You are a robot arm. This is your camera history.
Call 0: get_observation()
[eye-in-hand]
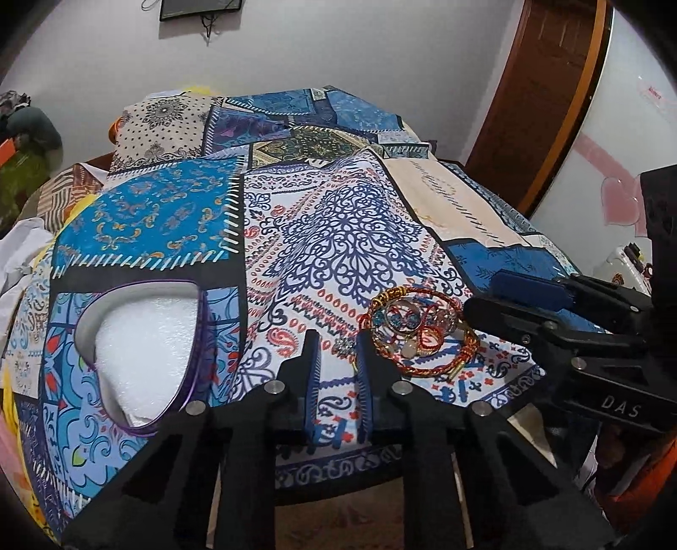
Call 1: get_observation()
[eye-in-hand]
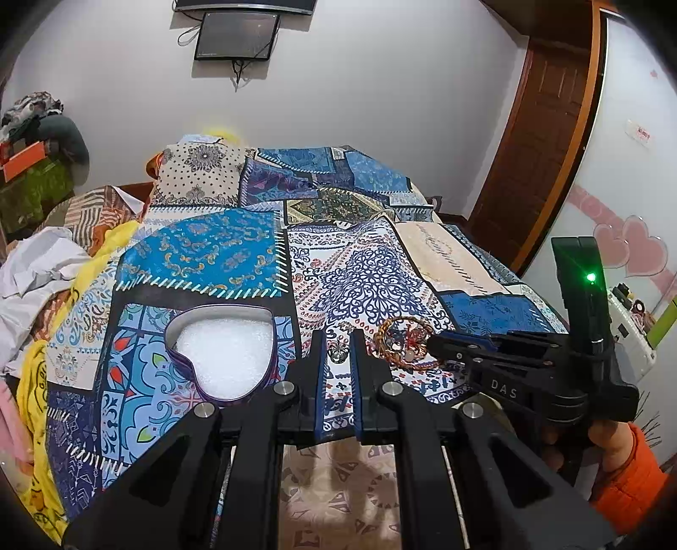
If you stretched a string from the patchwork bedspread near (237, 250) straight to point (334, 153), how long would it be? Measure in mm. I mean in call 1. 669 mm
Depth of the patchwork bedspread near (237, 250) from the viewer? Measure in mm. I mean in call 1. 323 mm
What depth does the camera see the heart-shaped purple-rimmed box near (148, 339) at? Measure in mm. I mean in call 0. 120 mm
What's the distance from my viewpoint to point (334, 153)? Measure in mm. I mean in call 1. 852 mm
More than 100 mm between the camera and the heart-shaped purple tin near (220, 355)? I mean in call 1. Yes
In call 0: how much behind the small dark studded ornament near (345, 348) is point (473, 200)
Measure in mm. 191 mm
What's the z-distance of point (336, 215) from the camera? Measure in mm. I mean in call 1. 512 mm
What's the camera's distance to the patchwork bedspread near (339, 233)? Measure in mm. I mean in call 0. 180 mm
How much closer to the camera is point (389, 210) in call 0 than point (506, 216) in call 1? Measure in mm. 1496 mm
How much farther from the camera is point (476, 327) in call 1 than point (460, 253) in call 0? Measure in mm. 45 mm
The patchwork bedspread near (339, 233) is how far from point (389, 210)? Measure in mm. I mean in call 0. 65 mm
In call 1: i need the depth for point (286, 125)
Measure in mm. 1301 mm
